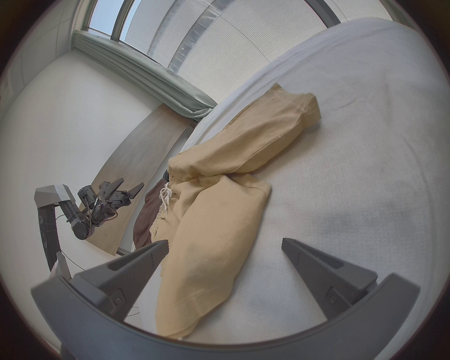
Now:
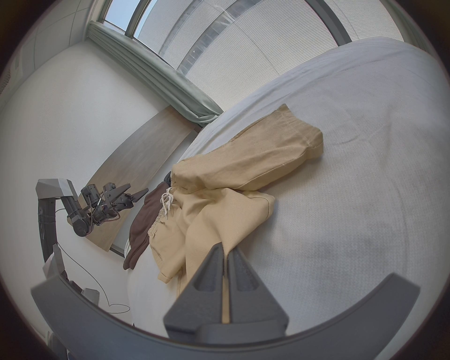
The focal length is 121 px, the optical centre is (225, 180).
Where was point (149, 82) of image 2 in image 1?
[140, 83]
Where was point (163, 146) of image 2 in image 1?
[160, 145]
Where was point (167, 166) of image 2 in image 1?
[166, 164]
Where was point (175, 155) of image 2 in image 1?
[173, 152]
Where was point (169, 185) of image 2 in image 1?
[167, 181]
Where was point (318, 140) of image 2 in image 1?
[312, 105]
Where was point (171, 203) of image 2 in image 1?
[170, 198]
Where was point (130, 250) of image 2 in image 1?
[135, 250]
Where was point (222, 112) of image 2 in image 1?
[216, 104]
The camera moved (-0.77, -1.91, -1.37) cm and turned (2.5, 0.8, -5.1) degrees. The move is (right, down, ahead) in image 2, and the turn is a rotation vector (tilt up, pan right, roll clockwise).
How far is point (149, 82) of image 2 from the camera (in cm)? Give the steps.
Same point in image 1: (140, 83)
Lens distortion: too large to triangulate
Depth by eye ≈ 93.9 cm
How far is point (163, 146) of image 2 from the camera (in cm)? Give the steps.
Same point in image 1: (160, 145)
Lens distortion: too large to triangulate
Depth by eye ≈ 102.4 cm
